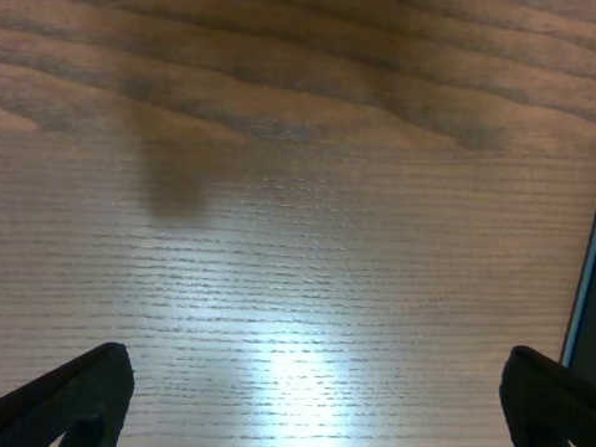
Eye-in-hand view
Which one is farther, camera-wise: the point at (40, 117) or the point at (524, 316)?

the point at (524, 316)

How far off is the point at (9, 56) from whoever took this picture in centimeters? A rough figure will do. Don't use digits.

fourteen centimetres

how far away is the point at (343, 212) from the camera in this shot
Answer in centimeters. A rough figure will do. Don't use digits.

seventeen centimetres

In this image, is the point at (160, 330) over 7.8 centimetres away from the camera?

yes

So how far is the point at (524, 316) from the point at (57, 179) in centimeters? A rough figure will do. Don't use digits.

twenty-one centimetres

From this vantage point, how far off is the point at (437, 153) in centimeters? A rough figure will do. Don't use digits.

sixteen centimetres

